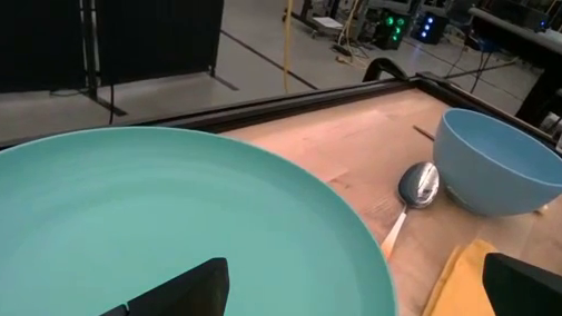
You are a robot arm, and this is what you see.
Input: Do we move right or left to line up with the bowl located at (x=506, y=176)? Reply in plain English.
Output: Relative to my fingers, the bowl located at (x=506, y=176) is on my right.
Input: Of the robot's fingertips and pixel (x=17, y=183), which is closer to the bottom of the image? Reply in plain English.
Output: The robot's fingertips are nearer the bottom of the image than pixel (x=17, y=183).
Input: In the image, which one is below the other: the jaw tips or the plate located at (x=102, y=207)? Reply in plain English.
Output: The jaw tips appear below the plate located at (x=102, y=207) in the image.
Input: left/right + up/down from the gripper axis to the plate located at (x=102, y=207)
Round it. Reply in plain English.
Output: To center the plate located at (x=102, y=207) on the tool axis, the gripper moves 16 cm to the left and 3 cm down.
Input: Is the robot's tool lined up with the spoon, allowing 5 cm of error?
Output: No
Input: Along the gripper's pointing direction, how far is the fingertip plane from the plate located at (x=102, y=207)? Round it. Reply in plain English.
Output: In the pointing direction, the distance still to close between the jaws and the plate located at (x=102, y=207) is 13 cm.
